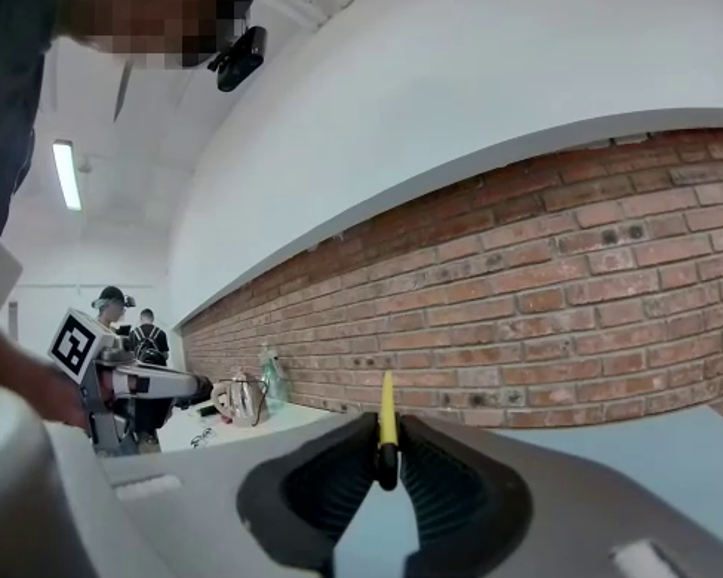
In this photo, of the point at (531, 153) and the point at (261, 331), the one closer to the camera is the point at (531, 153).
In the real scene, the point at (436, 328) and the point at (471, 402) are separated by 22.0 centimeters, point to point.
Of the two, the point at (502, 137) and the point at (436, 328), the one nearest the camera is the point at (502, 137).
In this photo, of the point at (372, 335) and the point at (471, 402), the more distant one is the point at (372, 335).
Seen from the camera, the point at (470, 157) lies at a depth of 41.4 centimeters.
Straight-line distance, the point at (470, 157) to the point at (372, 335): 55.6 centimeters.
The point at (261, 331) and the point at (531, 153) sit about 131.8 centimeters from each other.
